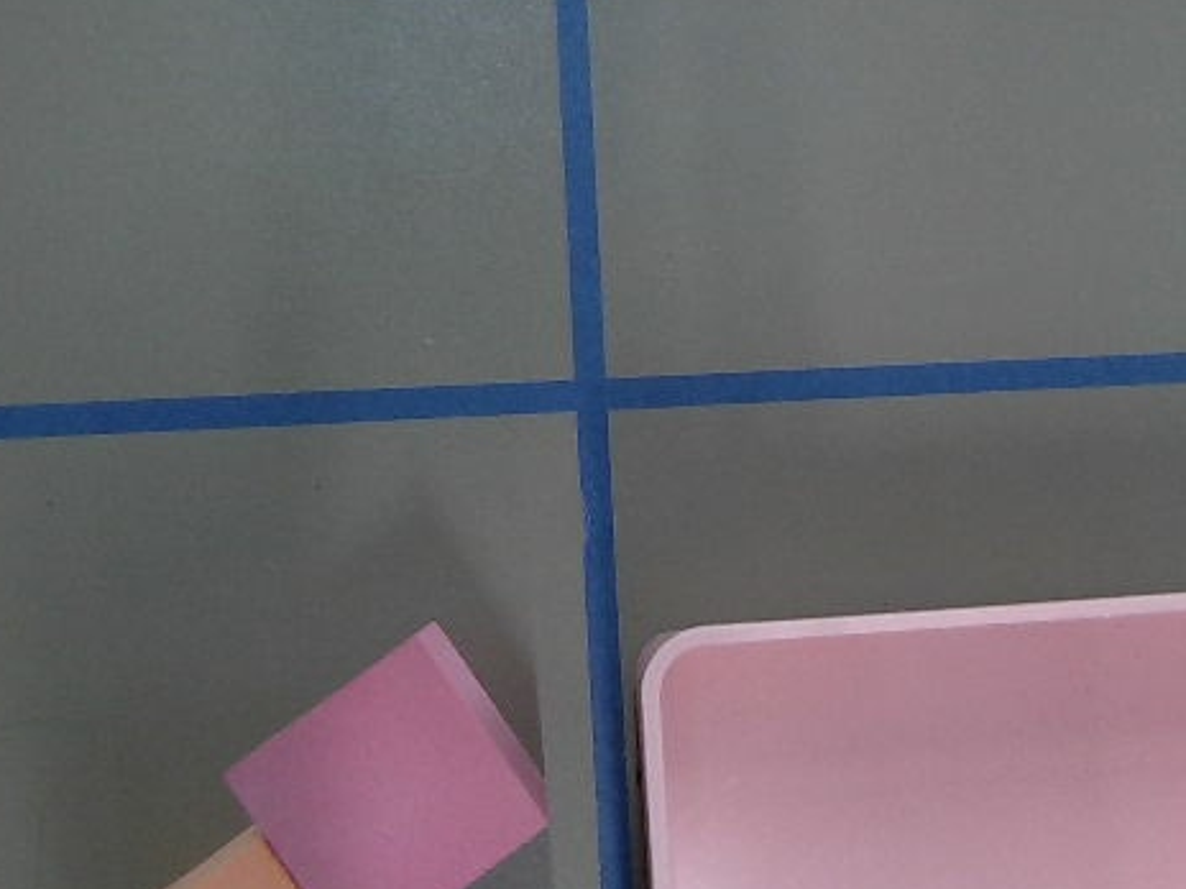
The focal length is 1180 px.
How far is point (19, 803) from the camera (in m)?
0.364
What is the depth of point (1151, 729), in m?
0.407
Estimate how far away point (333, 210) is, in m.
0.386
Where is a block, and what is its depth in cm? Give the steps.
Position in the image: (400, 788)
Opposite edges: (328, 700), (462, 886)
Size in pixels = √((462 − 328)² + (886 − 700)²) = 229 px
Actual size ≈ 6.2 cm
Distance from the camera = focal length × actual size / size in pixels = 1180 × 6.2 / 229 = 31.9 cm
